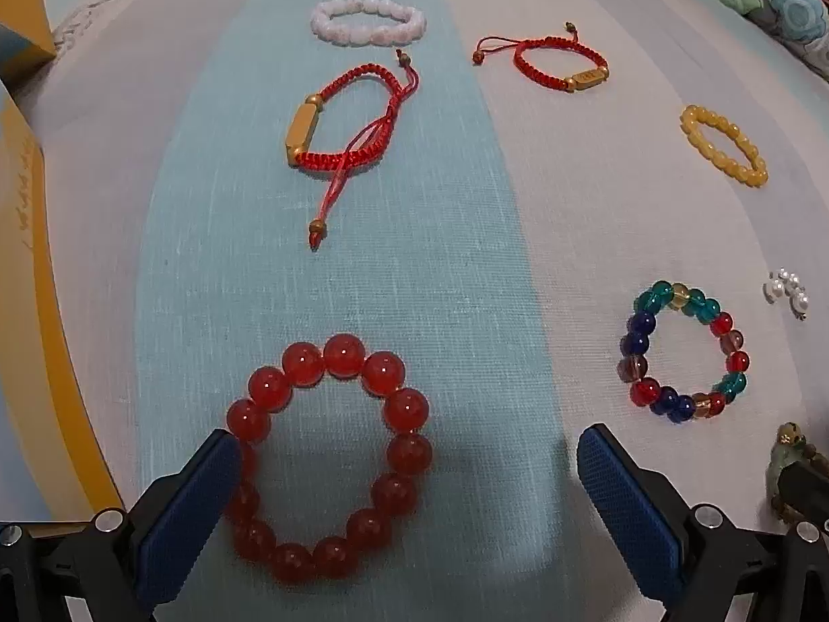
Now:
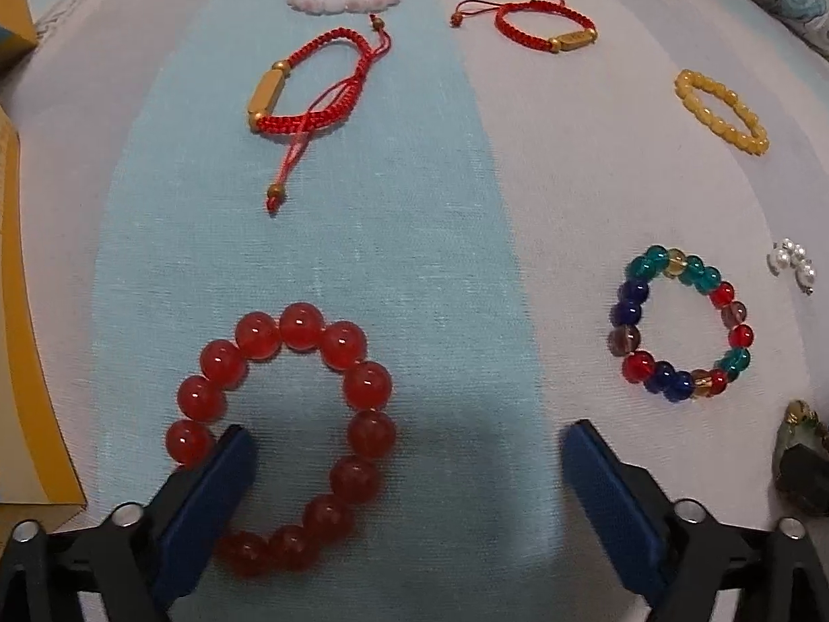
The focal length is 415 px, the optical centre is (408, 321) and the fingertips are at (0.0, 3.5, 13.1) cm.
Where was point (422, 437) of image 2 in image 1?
[454, 456]
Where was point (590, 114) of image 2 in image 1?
[603, 153]
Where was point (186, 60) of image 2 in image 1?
[215, 85]
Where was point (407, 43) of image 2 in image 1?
[432, 80]
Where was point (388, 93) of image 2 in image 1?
[418, 131]
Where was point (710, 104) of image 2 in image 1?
[713, 138]
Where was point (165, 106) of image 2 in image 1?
[197, 131]
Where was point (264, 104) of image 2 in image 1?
[302, 139]
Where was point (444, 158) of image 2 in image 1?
[470, 197]
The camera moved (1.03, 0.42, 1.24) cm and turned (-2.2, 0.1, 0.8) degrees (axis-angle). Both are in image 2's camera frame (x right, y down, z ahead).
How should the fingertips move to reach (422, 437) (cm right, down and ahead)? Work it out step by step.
Match in image 1: (454, 456)
Lens distortion: small
Without the rotation = (454, 456) rotated by (2.2, -0.1, -0.8) degrees = (454, 438)
Disparity in x = 454 - 422 = 32 px
Pixels from centre = 454 - 408 = 46 px
Depth = (focal length * move right - pixels from centre * move ahead) / disparity = (415 * 1.03 - 46 * 1.24) / 32 = (427.45 - 57.04) / 32 = 370.41 / 32 = 11.6 cm
Right of the camera = (x - centre x) * depth / focal length = (422 - 408) * 11.6 / 415 = 0.4 cm
Down from the camera = (y - centre y) * depth / focal length = (437 - 321) * 11.6 / 415 = 3.2 cm
From the fingertips = (right, down, depth) - fingertips = (0.4, 3.2, 11.6) - (0.0, 3.5, 13.1) = (0.4, -0.3, -1.5) cm
Is that point where the fingertips would close? yes
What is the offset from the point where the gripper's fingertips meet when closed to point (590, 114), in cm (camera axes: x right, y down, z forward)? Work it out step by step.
Match in image 1: (603, 153)
Lens distortion: too large to triangulate
Depth ~ 15.4 cm
Right of the camera ~ 8.0 cm
Down from the camera ~ -9.1 cm
From the fingertips = (right, down, depth) - fingertips = (8.0, -9.1, 15.4) - (0.0, 3.5, 13.1) = (8.0, -12.6, 2.3) cm
Is that point where the fingertips would close? no
